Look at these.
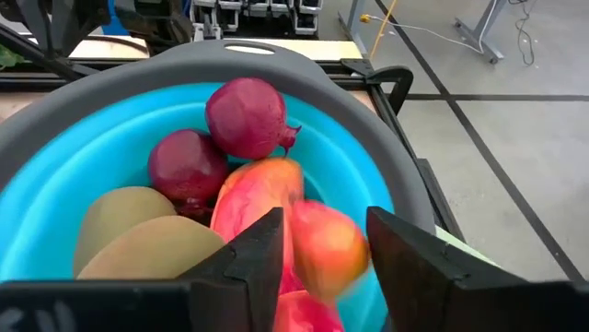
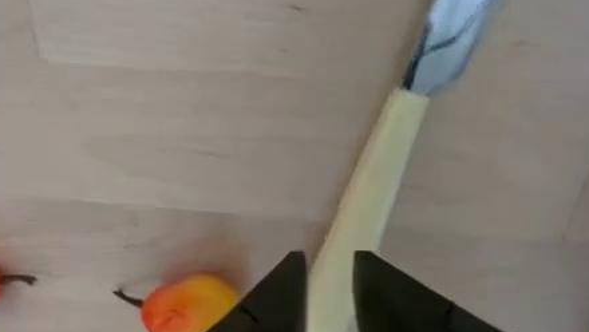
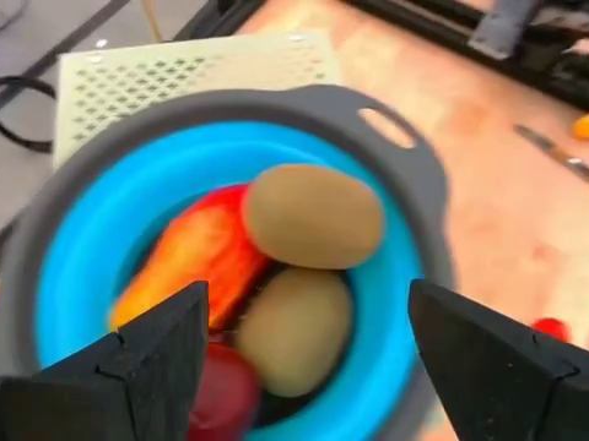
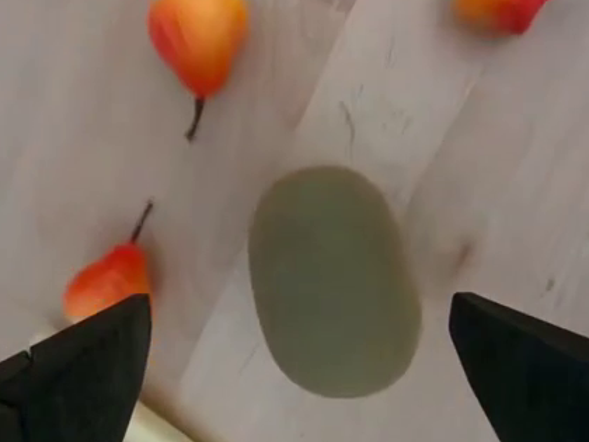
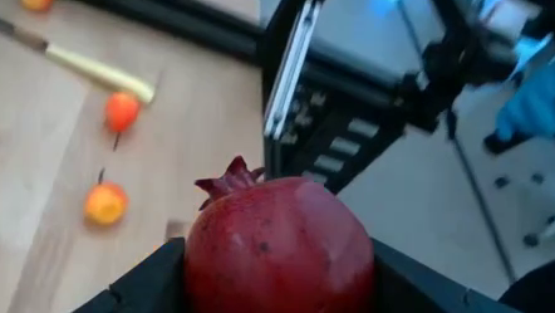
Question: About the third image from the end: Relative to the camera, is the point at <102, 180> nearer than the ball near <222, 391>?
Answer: nope

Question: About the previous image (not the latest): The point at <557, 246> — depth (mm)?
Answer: About 160 millimeters from the camera.

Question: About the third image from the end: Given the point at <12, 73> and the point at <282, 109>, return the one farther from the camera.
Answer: The more distant is the point at <12, 73>.

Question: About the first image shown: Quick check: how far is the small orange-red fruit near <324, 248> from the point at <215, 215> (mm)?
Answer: Estimated: 81 millimeters.

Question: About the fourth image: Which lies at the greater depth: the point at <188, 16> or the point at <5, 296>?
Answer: The point at <5, 296>, I'd say.

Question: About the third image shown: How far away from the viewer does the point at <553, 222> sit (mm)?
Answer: About 469 millimeters.

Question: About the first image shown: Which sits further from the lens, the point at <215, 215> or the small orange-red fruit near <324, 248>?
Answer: I think the point at <215, 215>.

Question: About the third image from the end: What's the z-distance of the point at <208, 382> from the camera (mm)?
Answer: Close to 177 millimeters.

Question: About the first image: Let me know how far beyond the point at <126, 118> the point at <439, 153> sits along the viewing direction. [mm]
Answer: The gap is 1554 millimeters.

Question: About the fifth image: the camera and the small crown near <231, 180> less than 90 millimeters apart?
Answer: nope

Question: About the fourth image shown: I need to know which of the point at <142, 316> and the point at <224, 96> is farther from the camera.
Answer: Looks like the point at <224, 96>.

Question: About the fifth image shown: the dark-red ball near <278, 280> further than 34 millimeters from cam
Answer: yep

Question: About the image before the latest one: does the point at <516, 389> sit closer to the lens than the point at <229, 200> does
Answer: yep

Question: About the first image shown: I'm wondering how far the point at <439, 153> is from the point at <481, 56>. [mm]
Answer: 1403 millimeters

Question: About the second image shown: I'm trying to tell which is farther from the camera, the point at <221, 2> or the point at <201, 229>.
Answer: The more distant is the point at <201, 229>.

